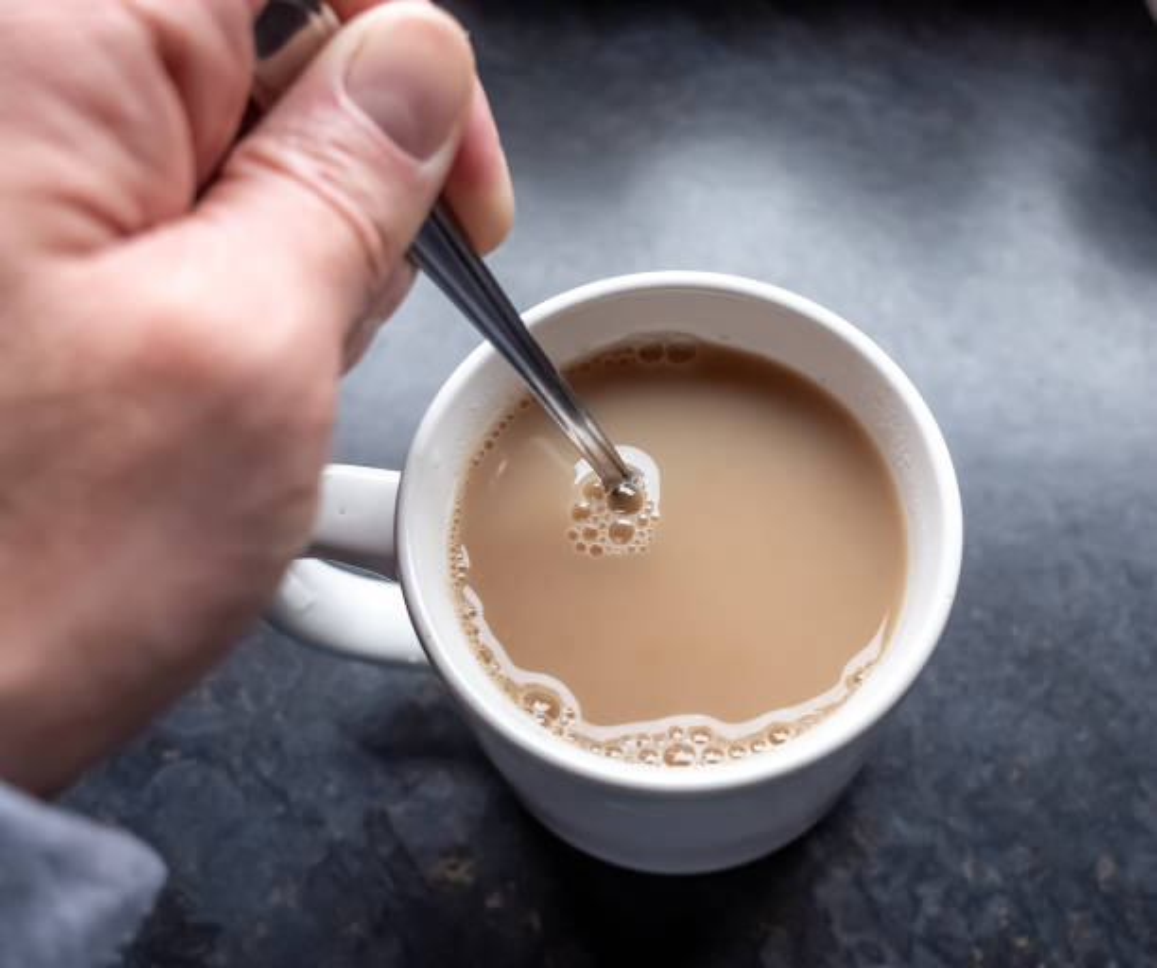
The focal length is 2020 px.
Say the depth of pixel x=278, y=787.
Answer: From the viewpoint of this photo, pixel x=278, y=787 is 36.2 cm away.
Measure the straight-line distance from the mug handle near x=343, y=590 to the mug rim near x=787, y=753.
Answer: The estimated distance from the mug rim near x=787, y=753 to the mug handle near x=343, y=590 is 8.4 cm.
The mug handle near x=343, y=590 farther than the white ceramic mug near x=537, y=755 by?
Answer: The mug handle near x=343, y=590 is more remote from the camera than the white ceramic mug near x=537, y=755 by 4.4 cm.
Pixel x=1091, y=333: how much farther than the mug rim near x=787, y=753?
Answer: The difference in camera distance, pixel x=1091, y=333 minus the mug rim near x=787, y=753, is 10.9 cm.
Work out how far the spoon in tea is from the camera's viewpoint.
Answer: From where the picture was taken, the spoon in tea is about 31.4 cm away.
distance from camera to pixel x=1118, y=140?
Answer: The distance between the lens and pixel x=1118, y=140 is 41.9 cm.
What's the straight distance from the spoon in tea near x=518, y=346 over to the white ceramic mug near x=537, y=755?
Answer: Between the spoon in tea near x=518, y=346 and the white ceramic mug near x=537, y=755, the distance is 6.5 cm.
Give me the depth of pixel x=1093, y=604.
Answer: Pixel x=1093, y=604 has a depth from the camera of 37.2 cm.
